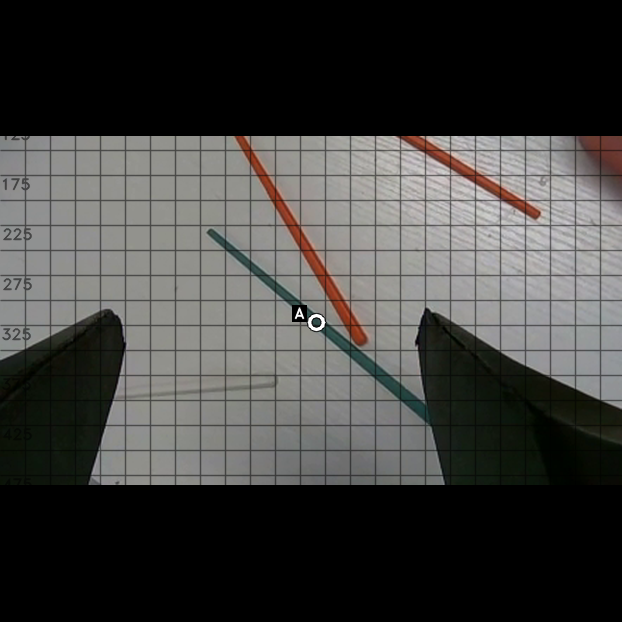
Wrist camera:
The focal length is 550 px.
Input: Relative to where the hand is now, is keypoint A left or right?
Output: right
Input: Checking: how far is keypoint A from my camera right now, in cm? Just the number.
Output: 31.3
